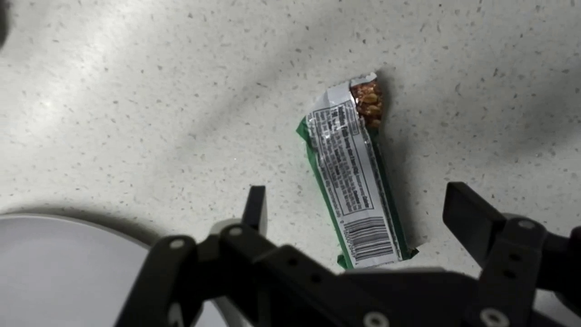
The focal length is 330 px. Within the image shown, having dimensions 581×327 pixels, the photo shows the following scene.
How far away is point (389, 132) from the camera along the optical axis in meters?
0.20

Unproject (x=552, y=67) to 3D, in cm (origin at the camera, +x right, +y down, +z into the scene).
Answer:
(14.0, -5.0, 17.9)

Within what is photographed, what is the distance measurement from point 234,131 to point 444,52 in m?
0.13

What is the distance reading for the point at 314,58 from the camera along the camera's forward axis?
0.612 ft

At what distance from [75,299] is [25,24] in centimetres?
22.7

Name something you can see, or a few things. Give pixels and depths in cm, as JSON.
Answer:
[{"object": "flat grey plate", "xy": [59, 272], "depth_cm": 27.6}]

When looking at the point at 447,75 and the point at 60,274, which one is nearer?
the point at 447,75

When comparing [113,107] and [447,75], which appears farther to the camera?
[113,107]

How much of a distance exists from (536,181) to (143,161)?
10.10 inches

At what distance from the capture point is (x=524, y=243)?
10.0 centimetres

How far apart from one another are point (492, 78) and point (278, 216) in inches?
6.22

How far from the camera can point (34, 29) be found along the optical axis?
191 millimetres

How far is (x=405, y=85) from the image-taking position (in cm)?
18.9

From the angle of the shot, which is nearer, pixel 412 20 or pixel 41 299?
pixel 412 20

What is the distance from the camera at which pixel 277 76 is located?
19.3 centimetres

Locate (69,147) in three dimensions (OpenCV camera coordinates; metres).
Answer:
(-0.152, -0.008, 0.225)

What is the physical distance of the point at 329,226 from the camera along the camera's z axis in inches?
9.37

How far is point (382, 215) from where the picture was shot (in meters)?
0.20
